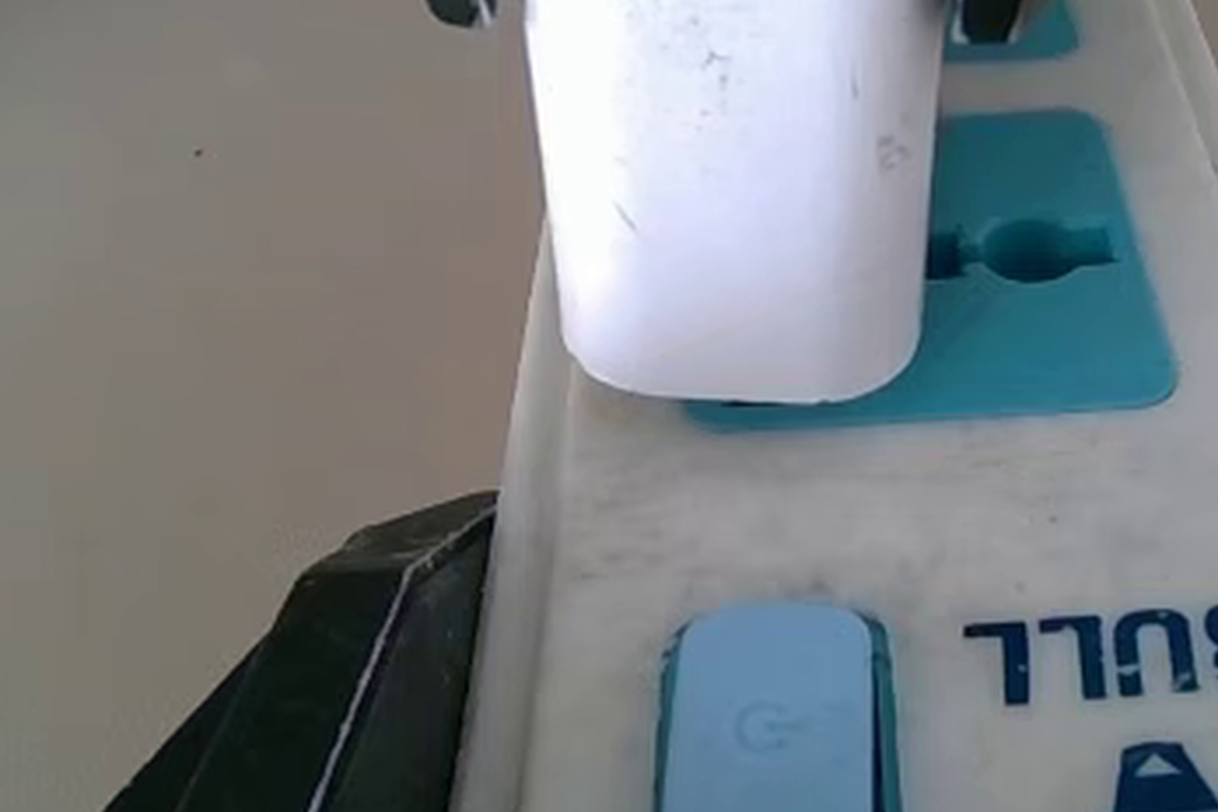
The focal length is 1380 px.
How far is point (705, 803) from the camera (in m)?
0.07
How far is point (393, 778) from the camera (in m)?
0.07
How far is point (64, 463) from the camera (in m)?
0.15
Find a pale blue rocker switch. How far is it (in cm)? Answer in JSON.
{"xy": [768, 764], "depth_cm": 7.4}
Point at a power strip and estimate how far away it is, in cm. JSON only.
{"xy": [918, 621], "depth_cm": 8.3}
